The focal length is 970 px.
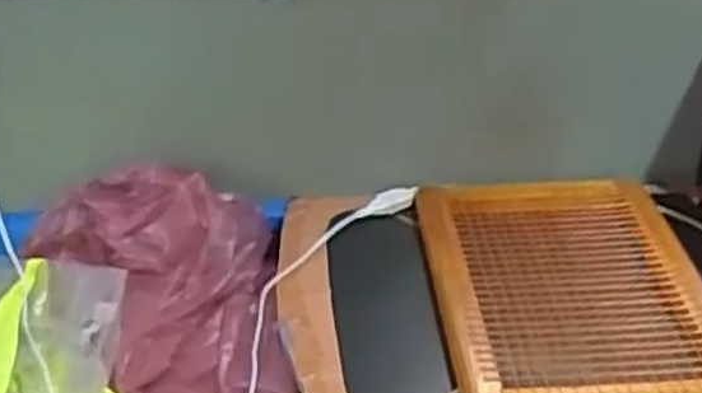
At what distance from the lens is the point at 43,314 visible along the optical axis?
37.84 inches

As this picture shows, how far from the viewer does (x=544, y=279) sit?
88.8 centimetres

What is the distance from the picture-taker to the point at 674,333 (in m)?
0.827

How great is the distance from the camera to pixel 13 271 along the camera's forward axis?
97.8cm

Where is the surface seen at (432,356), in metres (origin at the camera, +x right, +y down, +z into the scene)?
(0.074, 0.147, 0.904)

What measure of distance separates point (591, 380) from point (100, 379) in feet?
1.441

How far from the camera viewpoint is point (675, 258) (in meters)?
0.894

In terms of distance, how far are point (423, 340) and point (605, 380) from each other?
17.9 centimetres

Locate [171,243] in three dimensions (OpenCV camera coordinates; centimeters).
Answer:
(-17.8, 4.6, 95.0)

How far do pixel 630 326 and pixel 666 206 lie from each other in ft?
0.753

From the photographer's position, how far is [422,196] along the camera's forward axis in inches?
39.09

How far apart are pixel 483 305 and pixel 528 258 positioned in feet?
0.223

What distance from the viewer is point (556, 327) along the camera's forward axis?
0.848 m

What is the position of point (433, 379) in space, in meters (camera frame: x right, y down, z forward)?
(0.075, 0.168, 0.901)

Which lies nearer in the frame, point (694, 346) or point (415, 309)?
point (694, 346)

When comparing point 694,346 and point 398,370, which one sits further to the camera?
point 398,370

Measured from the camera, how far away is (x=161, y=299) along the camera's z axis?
95.8 centimetres

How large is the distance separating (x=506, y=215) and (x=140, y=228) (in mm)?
361

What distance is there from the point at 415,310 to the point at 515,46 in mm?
296

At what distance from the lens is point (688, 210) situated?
100.9 centimetres

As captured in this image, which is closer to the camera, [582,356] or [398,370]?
[582,356]
